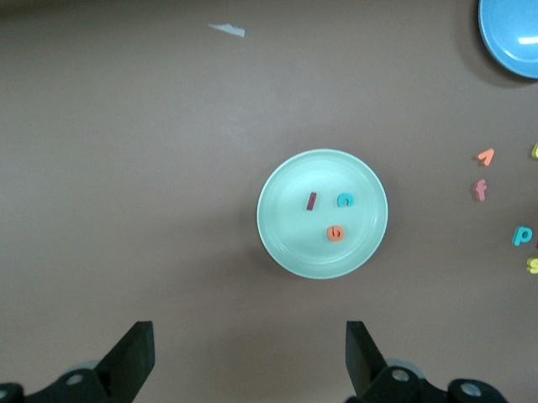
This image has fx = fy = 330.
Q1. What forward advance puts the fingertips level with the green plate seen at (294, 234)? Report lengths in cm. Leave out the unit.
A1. 34

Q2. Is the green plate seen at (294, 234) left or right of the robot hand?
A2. right

